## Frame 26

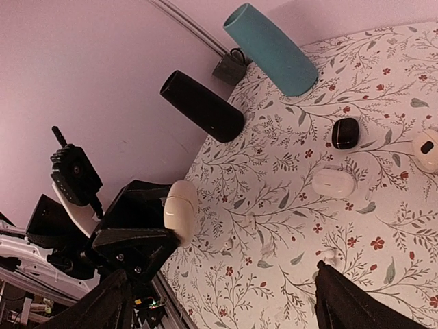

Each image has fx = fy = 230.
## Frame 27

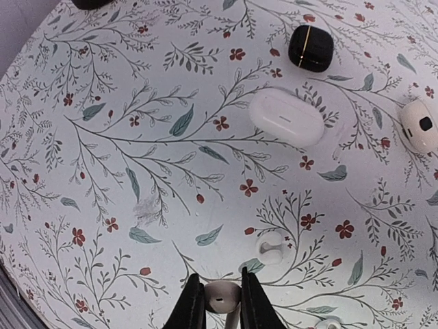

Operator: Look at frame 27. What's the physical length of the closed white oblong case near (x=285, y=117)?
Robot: It's about 2.6 inches long.
